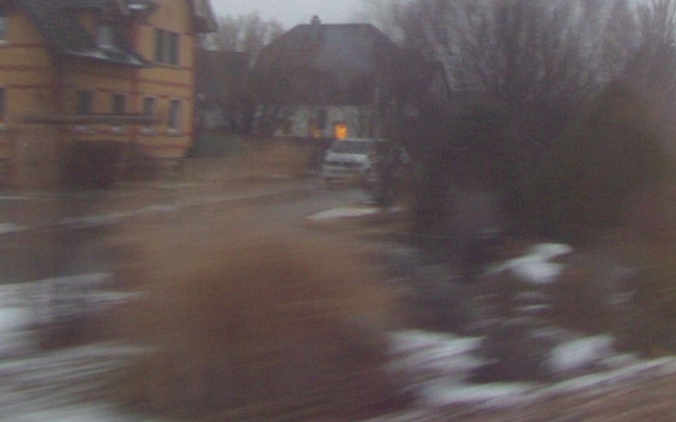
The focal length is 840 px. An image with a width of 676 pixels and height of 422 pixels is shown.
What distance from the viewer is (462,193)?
29.4ft

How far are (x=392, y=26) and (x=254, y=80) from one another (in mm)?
25915

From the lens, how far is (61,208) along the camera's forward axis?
6372 millimetres

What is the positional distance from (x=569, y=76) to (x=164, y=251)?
13.4 meters

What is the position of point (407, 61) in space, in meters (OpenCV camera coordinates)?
(1.61, -3.29, 18.98)

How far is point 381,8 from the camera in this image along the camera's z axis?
56.6 ft

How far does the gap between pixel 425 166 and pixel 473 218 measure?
2.55 ft

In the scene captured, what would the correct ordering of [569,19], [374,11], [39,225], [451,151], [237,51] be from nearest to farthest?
[39,225] → [451,151] → [569,19] → [374,11] → [237,51]

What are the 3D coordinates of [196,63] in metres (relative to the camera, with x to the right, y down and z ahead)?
(-7.32, -7.38, 43.40)

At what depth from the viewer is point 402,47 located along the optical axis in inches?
676

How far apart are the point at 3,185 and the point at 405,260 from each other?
4908 mm

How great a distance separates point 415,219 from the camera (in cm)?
944

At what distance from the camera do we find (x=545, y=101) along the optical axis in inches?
723

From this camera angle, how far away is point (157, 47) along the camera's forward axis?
34.9 m

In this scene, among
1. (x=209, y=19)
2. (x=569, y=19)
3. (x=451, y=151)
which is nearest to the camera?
(x=451, y=151)

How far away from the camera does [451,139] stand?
9.28m

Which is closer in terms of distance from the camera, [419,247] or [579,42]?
[419,247]

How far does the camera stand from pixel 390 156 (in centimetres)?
1777

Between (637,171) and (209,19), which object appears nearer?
(637,171)

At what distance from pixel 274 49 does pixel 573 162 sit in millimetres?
35176

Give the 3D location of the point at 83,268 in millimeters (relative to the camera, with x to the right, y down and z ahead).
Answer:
(-2068, 440, 7026)

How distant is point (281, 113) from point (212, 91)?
17.7 ft

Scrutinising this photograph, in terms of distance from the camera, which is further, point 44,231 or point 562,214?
point 562,214
